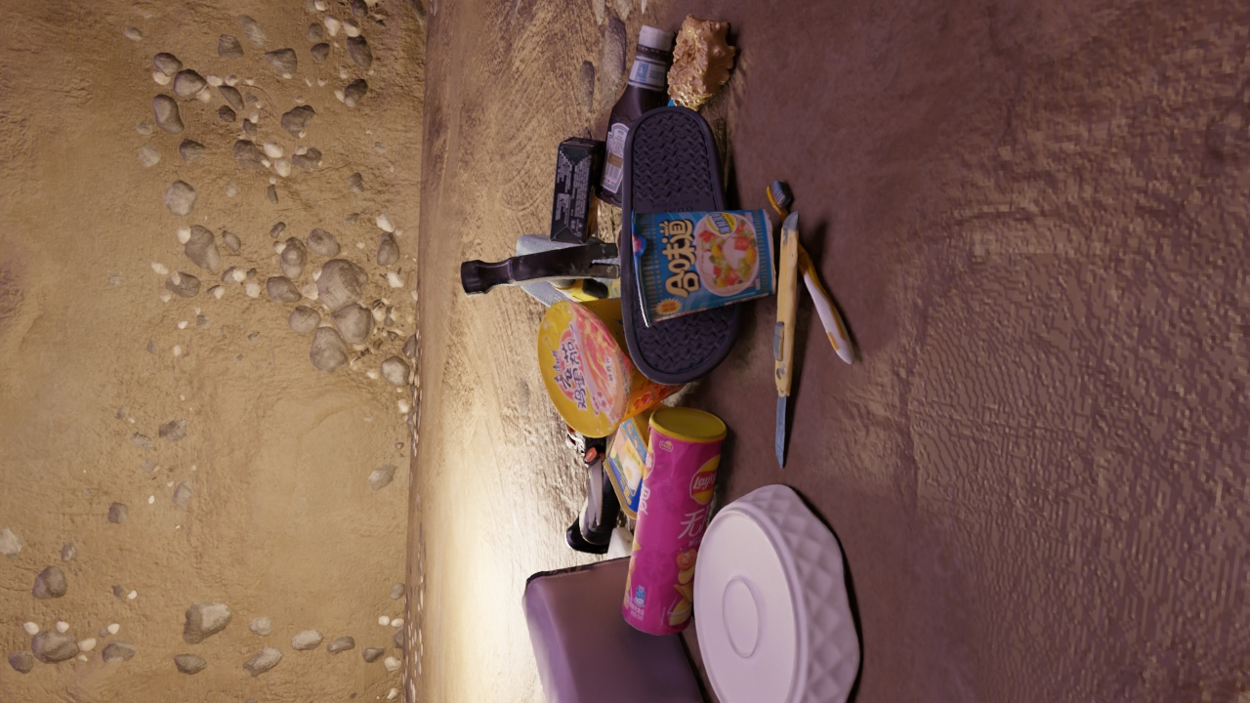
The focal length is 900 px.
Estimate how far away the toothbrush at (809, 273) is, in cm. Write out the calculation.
Opposite edges: (773, 180), (847, 363)
Physical size across the line of sight ≈ 15.3 cm
Size in the image = √((847 - 773)² + (363 - 180)²) = 197 px
Distance from the camera = focal length × physical size / size in the image = 900 × 15.3 / 197 = 69.9 cm
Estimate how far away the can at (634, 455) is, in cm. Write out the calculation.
Opposite edges: (660, 404), (631, 520)
Physical size across the line of sight ≈ 12.4 cm
Size in the image = √((660 - 631)² + (520 - 404)²) = 120 px
Distance from the camera = focal length × physical size / size in the image = 900 × 12.4 / 120 = 93.0 cm
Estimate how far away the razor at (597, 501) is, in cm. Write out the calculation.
Opposite edges: (594, 438), (592, 554)
Physical size across the line of sight ≈ 13.8 cm
Size in the image = √((594 - 592)² + (554 - 438)²) = 116 px
Distance from the camera = focal length × physical size / size in the image = 900 × 13.8 / 116 = 107.1 cm
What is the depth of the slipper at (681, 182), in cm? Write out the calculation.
Opposite edges: (651, 110), (692, 382)
Physical size across the line of sight ≈ 25.8 cm
Size in the image = √((692 - 651)² + (382 - 110)²) = 275 px
Distance from the camera = focal length × physical size / size in the image = 900 × 25.8 / 275 = 84.4 cm
